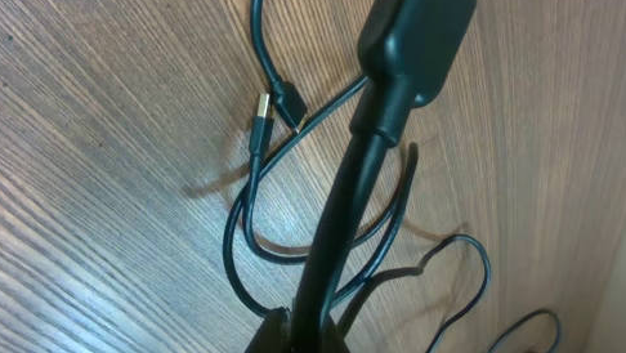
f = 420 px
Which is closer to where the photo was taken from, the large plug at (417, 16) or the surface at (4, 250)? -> Pretty sure it's the large plug at (417, 16).
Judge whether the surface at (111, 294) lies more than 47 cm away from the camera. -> no
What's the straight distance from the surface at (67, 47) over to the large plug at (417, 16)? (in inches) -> Close to 5.9 in.
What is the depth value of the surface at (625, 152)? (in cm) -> Estimated at 47.2 cm.
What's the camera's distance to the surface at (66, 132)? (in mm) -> It's about 184 mm away.
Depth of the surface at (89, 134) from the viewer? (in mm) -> About 189 mm from the camera.
